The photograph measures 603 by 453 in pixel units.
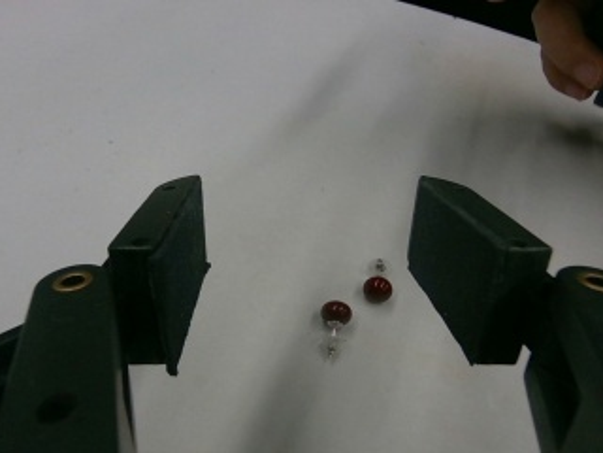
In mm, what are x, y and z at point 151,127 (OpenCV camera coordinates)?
(-81, -54, 216)

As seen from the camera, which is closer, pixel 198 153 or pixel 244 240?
pixel 244 240

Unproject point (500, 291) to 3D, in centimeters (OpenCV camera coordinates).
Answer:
(3.7, 1.2, 7.9)

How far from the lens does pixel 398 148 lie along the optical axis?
230 millimetres

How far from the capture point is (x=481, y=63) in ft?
0.998

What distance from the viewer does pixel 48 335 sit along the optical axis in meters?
0.058

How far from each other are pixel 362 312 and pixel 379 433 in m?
0.044

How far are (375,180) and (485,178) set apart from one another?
0.061 meters

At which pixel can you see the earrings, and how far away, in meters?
[336, 312], 0.154 meters

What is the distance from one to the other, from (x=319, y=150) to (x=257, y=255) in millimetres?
77

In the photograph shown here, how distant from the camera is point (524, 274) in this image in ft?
0.253

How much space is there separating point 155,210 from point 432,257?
0.212 ft

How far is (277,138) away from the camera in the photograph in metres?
0.223

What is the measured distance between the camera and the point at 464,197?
9.5 centimetres

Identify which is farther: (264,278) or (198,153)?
(198,153)

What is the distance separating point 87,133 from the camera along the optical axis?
206 millimetres

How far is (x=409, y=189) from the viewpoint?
210 mm

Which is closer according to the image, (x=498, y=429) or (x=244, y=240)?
(x=498, y=429)
